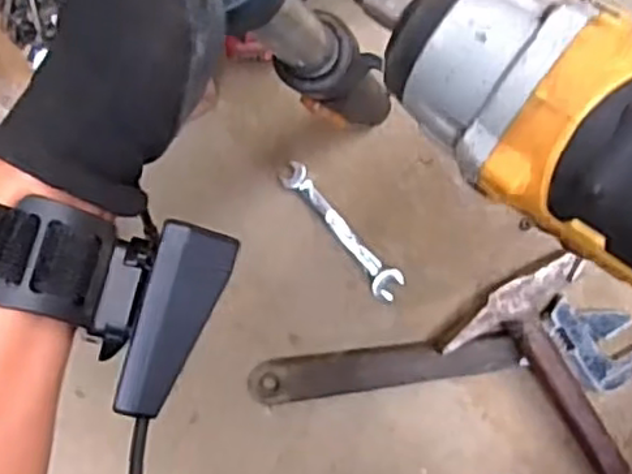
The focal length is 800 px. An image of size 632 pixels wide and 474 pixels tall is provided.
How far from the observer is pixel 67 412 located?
26.39 inches

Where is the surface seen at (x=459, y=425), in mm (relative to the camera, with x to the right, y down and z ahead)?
(111, 146, 641)

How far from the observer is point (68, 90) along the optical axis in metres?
0.25

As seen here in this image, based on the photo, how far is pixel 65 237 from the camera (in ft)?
0.82

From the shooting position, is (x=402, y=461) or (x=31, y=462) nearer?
(x=31, y=462)

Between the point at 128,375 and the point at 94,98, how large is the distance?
96 millimetres

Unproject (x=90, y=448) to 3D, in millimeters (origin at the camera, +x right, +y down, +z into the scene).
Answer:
(-188, 175, 676)

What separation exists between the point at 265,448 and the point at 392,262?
0.18 m

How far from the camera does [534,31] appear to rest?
223 mm

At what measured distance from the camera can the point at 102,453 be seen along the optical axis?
676 mm

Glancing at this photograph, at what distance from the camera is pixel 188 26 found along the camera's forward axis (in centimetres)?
24.9

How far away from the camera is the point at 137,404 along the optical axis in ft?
0.92

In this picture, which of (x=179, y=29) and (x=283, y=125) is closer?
(x=179, y=29)

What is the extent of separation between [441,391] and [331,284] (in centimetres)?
11.9

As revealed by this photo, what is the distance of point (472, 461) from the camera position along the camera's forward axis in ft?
2.10

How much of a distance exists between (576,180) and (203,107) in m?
0.45

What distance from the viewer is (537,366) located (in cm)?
60.0

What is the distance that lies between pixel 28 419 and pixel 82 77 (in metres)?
0.11

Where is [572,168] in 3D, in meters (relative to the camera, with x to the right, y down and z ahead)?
(0.069, -0.019, 0.218)

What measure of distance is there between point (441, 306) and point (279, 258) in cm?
13.2
